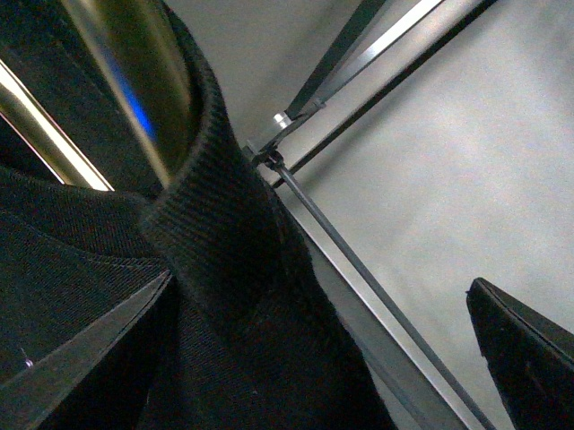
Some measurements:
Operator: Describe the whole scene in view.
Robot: A dark piece of fabric fills much of the left and lower part of the view, passing close to the camera and looking blurry in places. Behind it is a pale grey surface with a thin rod or rail running diagonally across it. Another dark shape shows at the lower right edge, and the view is tilted.
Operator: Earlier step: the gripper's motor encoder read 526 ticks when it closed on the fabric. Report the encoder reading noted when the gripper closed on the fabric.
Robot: The encoder reading was 526 ticks.
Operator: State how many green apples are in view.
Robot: There are zero green apples in view.
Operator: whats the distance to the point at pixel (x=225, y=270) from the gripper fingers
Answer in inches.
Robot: About 1.6 inches.
